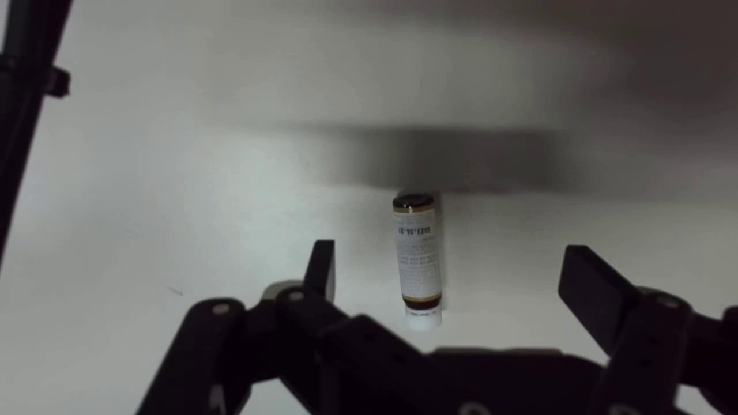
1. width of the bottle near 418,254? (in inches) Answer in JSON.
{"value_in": 0.9}
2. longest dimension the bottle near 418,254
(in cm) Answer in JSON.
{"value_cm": 8.5}
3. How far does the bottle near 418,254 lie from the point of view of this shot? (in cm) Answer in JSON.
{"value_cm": 24.9}
